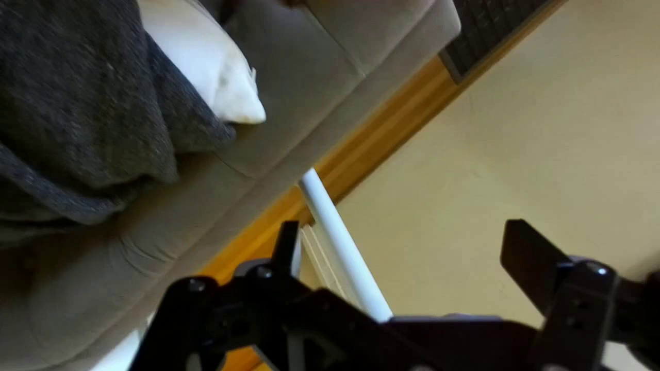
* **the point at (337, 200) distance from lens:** 1.73 metres.
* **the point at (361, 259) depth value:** 0.58 metres.
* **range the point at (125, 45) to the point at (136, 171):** 0.12 metres.
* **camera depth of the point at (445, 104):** 1.57 metres.
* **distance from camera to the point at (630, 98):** 1.23 metres.
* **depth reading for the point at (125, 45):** 0.28 metres.
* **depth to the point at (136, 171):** 0.36 metres.
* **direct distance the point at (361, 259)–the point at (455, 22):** 0.35 metres.
